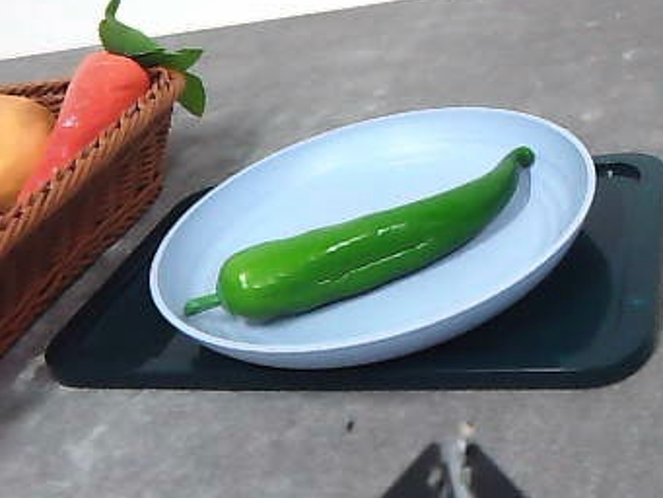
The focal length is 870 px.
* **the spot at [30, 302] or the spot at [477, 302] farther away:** the spot at [30, 302]
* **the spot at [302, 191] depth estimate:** 0.46 m
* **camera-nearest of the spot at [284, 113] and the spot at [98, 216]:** the spot at [98, 216]
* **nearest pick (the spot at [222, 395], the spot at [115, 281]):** the spot at [222, 395]
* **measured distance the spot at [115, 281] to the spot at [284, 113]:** 0.20 m
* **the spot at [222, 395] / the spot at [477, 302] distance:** 0.12 m
